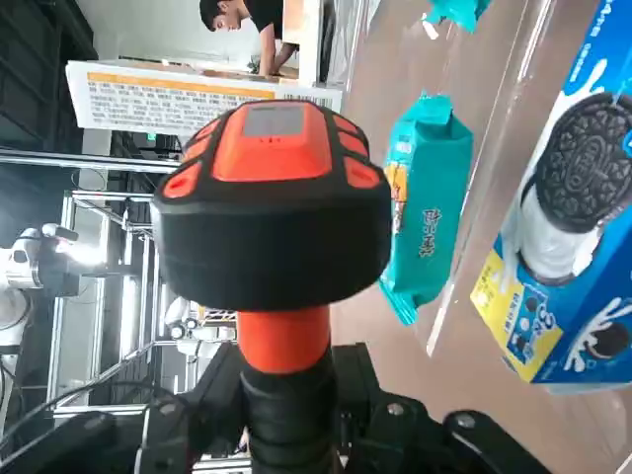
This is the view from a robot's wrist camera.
Question: Tell me how far into the scene the blue packet at (558, 248) sits, measured from the camera. Answer in centimeters. Reply in plain English.
Answer: The z-distance from the camera to the blue packet at (558, 248) is 15.1 centimetres.

Question: What's the 3D distance the blue packet at (558, 248) to the person at (248, 15)? Answer in centimeters. Reply in plain English.
Answer: A string stretched from the blue packet at (558, 248) to the person at (248, 15) would measure 277.8 centimetres.

Question: Estimate the camera's range to the person at (248, 15). Answer in centimeters. Reply in plain English.
Answer: The person at (248, 15) appears at a camera distance of 244.7 centimetres.

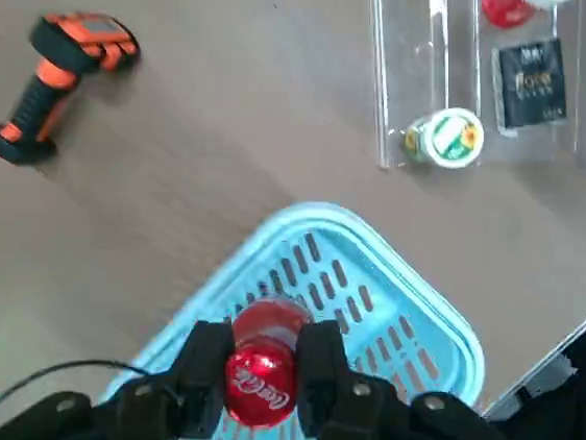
Question: Tell me how far into the scene the blue shopping basket at (373, 296) sits, measured from the camera. Answer in centimeters. Reply in plain English.
Answer: The z-distance from the camera to the blue shopping basket at (373, 296) is 51.8 centimetres.

Question: What's the 3D distance the barcode scanner at (56, 83) to point (351, 48)? Answer in centimeters. Reply in plain English.
Answer: A string stretched from the barcode scanner at (56, 83) to point (351, 48) would measure 33.0 centimetres.

Question: Estimate the camera's range to the barcode scanner at (56, 83). Answer in centimeters. Reply in plain English.
Answer: The barcode scanner at (56, 83) appears at a camera distance of 42.6 centimetres.

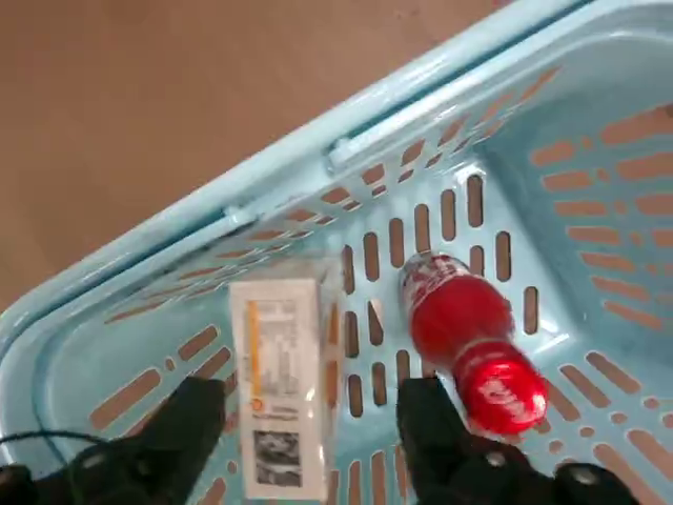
Question: Tell me how far into the scene point (358, 403) sits, measured from the camera. Answer in centimeters. Reply in plain English.
Answer: The z-distance from the camera to point (358, 403) is 33.3 centimetres.

Question: What's the 3D distance point (462, 94) to the blue shopping basket at (285, 174)? Answer in centimeters. Reply in plain English.
Answer: A string stretched from point (462, 94) to the blue shopping basket at (285, 174) would measure 6.3 centimetres.

Question: Estimate the camera's range to point (568, 172). Answer in centimeters. Reply in plain English.
Answer: Point (568, 172) appears at a camera distance of 24.1 centimetres.

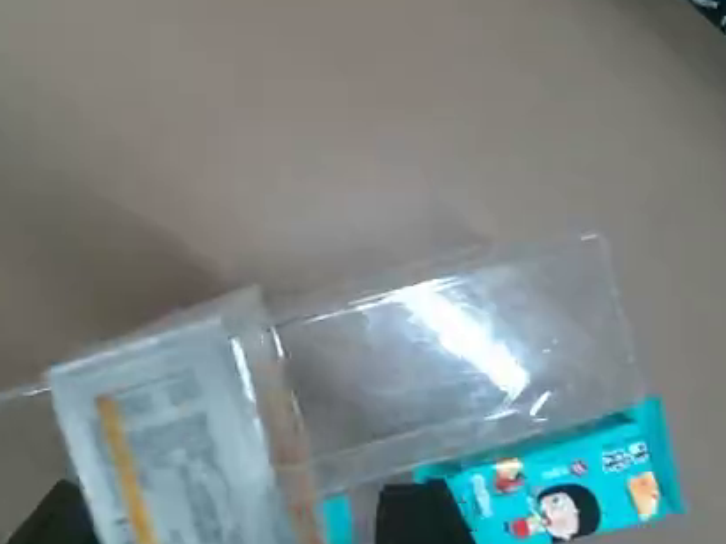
Question: Tell me how far into the scene the cookies at (195, 525) sits, measured from the camera. Answer in centimeters. Reply in plain English.
Answer: The z-distance from the camera to the cookies at (195, 525) is 12.6 centimetres.

Question: What's the 3D distance point (276, 113) to the cookies at (195, 525)? Answer in centimeters. Reply in plain English.
Answer: A string stretched from point (276, 113) to the cookies at (195, 525) would measure 33.8 centimetres.

Question: Estimate the camera's range to point (276, 113). Answer in centimeters. Reply in plain English.
Answer: Point (276, 113) appears at a camera distance of 43.0 centimetres.

